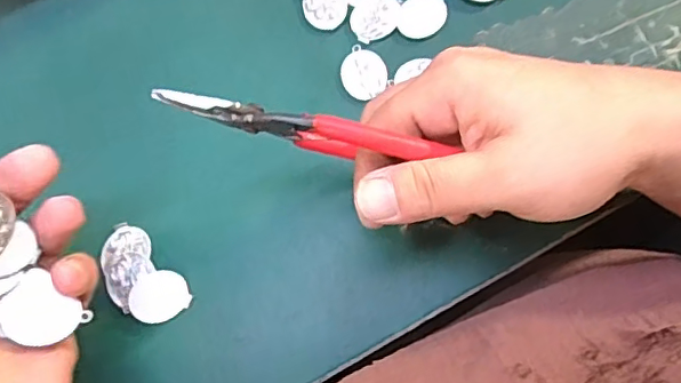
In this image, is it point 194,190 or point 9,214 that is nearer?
point 9,214

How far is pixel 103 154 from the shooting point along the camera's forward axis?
0.302 meters

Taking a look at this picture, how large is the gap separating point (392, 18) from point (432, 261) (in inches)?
4.63

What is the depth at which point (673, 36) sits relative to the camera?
29.5cm

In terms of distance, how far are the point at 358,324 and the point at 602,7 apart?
0.629ft

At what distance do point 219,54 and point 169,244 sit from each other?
3.74 inches

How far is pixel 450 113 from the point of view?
221 millimetres

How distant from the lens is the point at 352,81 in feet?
0.986

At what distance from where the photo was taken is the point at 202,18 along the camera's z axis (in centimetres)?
31.4

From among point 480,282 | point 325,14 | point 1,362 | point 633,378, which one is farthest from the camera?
point 325,14

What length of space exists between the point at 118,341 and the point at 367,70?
165 mm

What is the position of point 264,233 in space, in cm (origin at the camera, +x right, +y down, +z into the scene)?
(-3.4, 1.9, 28.8)

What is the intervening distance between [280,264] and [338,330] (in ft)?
0.127

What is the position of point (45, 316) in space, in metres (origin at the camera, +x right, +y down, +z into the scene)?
(-0.105, 0.044, 0.229)

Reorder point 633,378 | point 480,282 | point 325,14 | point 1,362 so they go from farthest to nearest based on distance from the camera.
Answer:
point 325,14 → point 480,282 → point 1,362 → point 633,378

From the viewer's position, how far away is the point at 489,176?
0.671 ft

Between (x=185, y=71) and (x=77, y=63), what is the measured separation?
0.055 meters

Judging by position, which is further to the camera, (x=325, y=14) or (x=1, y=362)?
(x=325, y=14)

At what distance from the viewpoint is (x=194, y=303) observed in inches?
11.09

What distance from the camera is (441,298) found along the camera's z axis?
27.7 cm

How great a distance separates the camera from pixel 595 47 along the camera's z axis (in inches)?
11.77

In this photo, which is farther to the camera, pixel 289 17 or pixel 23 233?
pixel 289 17

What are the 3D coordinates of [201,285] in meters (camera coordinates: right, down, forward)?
(-0.061, 0.041, 0.283)
